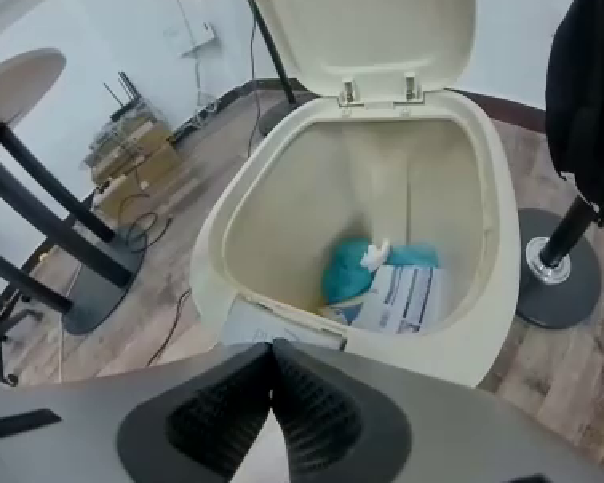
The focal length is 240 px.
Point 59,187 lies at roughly 838 millimetres from the camera.
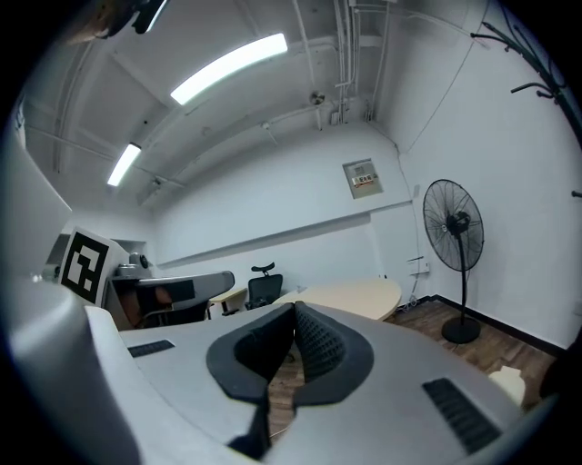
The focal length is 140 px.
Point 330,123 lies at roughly 2173 millimetres from the camera.
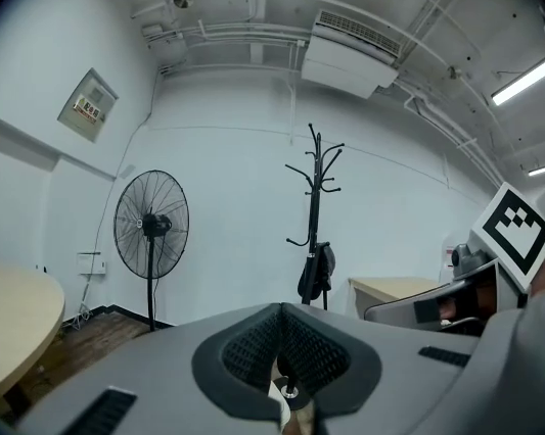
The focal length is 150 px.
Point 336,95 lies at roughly 1907 millimetres from the camera.
